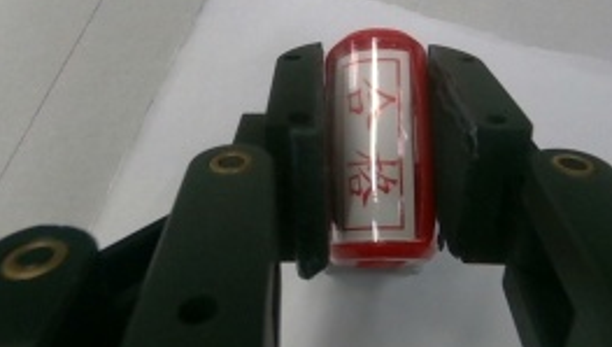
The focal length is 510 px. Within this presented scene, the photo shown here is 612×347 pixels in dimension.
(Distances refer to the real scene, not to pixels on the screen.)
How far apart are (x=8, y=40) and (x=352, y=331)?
13.3cm

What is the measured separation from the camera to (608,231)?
0.207ft

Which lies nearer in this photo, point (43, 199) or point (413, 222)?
point (413, 222)

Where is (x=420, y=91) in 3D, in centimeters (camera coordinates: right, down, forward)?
(2.4, -1.7, 10.4)

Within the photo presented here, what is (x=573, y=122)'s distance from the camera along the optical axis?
13.5cm

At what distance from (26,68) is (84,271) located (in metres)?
0.115

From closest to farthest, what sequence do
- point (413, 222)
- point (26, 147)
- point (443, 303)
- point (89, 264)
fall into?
point (89, 264) → point (413, 222) → point (443, 303) → point (26, 147)

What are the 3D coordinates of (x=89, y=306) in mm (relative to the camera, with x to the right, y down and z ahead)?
(-26, 16, 64)

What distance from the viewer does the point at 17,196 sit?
146 millimetres

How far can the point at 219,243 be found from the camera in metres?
0.065

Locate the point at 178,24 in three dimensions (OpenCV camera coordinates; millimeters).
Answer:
(-38, -45, 153)

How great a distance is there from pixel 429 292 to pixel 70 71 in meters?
0.120

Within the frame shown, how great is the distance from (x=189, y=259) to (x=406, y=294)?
3.18 inches

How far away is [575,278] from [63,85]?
0.471 feet

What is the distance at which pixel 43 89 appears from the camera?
15.2 centimetres

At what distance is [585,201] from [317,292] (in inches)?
3.04

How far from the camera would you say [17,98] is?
0.500 ft

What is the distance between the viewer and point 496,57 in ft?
0.461

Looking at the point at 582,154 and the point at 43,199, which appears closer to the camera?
the point at 582,154

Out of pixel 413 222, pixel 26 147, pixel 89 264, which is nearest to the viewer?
pixel 89 264

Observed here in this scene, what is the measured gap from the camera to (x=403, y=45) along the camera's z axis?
0.345ft

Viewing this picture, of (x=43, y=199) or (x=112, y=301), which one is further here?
(x=43, y=199)

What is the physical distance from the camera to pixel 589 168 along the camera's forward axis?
0.076 m
